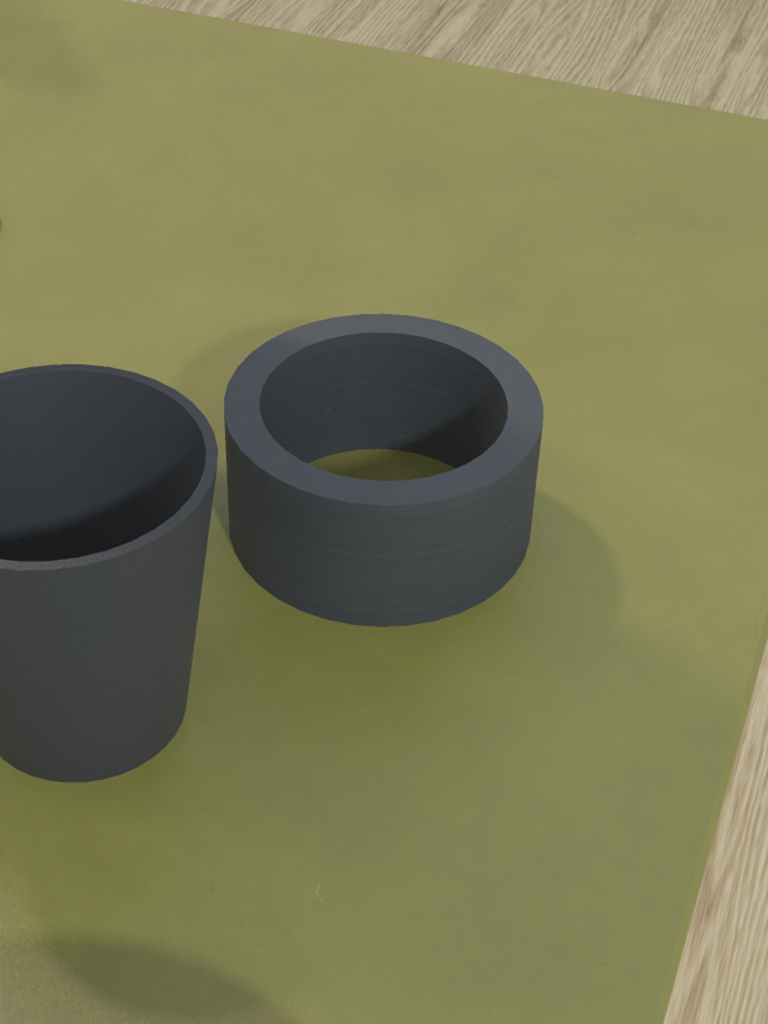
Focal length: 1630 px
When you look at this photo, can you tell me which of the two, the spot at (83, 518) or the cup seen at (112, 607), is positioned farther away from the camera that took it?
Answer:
the spot at (83, 518)
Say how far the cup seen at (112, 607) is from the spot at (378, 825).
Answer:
10 cm
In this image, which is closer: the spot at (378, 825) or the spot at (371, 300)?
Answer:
the spot at (378, 825)
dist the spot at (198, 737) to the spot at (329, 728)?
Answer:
4 cm
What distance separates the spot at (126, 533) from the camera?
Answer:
46 cm
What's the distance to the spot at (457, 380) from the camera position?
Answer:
53 cm
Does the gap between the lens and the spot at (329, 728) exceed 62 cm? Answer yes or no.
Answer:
no
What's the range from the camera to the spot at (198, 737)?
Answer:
46 cm
